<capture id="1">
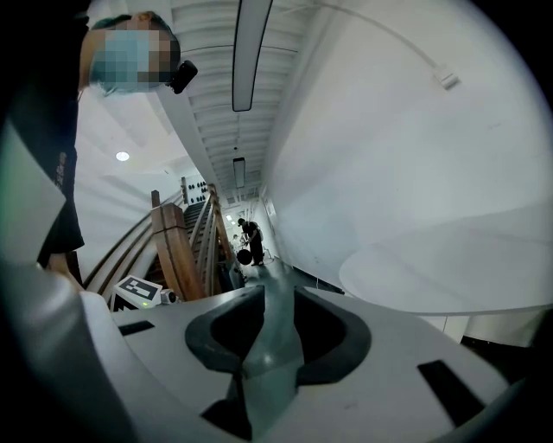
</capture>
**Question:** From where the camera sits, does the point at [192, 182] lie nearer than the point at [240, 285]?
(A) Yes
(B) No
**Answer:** (B) No

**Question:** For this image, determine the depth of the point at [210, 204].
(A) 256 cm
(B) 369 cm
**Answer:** (A) 256 cm

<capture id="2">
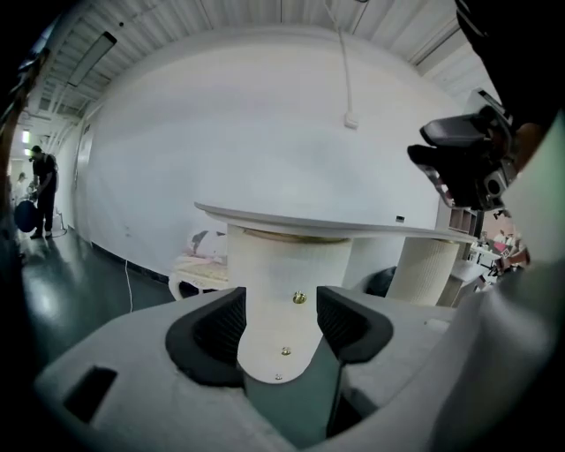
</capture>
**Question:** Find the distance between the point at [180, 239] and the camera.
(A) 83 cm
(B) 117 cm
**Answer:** (A) 83 cm

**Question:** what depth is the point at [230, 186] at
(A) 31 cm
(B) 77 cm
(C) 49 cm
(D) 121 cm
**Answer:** (B) 77 cm

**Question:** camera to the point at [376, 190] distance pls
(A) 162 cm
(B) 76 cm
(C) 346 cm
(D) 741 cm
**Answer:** (B) 76 cm

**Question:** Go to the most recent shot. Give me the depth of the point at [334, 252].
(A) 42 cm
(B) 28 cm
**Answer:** (B) 28 cm

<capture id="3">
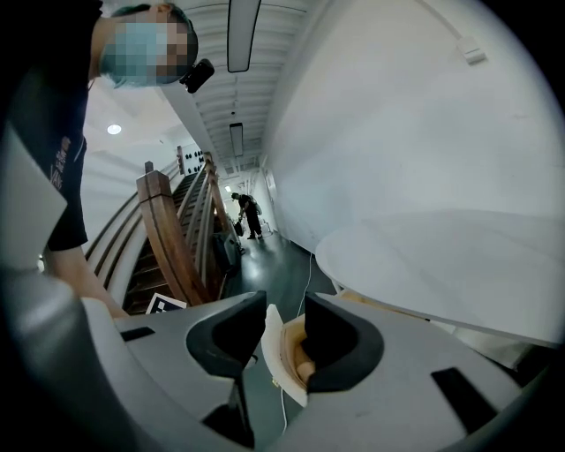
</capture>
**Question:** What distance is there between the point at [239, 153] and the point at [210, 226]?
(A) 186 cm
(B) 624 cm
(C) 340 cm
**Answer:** (A) 186 cm

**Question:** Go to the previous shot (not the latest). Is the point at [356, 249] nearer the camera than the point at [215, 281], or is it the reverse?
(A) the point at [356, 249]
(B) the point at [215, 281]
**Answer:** (B) the point at [215, 281]

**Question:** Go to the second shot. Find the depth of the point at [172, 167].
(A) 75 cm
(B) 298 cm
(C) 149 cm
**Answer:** (A) 75 cm

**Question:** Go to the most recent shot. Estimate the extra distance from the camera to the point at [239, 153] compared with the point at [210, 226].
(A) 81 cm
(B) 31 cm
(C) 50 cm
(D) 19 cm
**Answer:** (A) 81 cm

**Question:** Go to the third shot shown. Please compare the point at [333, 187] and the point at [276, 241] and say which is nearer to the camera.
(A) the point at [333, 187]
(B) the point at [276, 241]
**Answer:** (A) the point at [333, 187]

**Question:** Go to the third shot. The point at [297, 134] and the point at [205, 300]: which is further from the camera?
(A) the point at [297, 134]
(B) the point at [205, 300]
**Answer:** (A) the point at [297, 134]

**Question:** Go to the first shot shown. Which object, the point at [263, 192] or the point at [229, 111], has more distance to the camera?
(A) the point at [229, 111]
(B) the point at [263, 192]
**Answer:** (B) the point at [263, 192]

